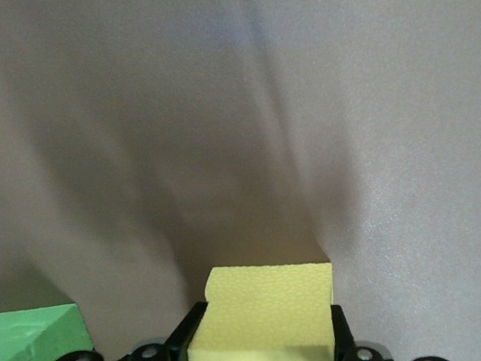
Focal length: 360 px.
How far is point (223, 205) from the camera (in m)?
0.168
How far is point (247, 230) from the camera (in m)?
0.171
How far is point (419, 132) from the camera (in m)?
0.154
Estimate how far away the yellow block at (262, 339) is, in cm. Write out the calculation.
Actual size ≈ 4.9 cm
Endpoints: (194, 339), (333, 339)
Size in pixels = 333 - 194 = 139 px
Distance = focal length · actual size / size in pixels = 360 · 4.9 / 139 = 12.7 cm
